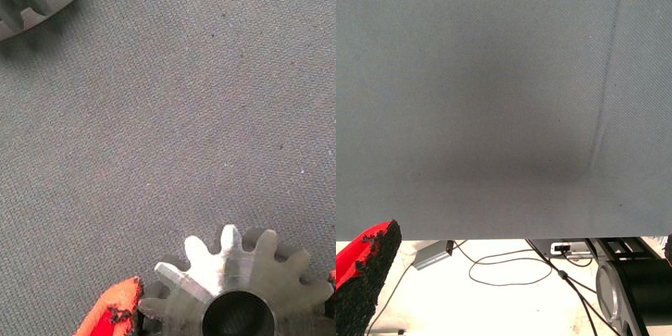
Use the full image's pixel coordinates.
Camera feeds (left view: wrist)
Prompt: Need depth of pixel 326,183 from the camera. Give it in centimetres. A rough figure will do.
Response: 11 centimetres.

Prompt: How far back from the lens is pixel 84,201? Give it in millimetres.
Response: 109 millimetres.

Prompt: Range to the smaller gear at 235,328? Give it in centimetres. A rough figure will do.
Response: 9 centimetres.

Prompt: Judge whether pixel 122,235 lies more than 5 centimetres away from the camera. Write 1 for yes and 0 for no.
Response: 1

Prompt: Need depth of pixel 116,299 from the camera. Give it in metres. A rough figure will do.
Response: 0.08 metres.

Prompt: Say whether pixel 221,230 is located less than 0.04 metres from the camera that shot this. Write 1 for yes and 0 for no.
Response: 0

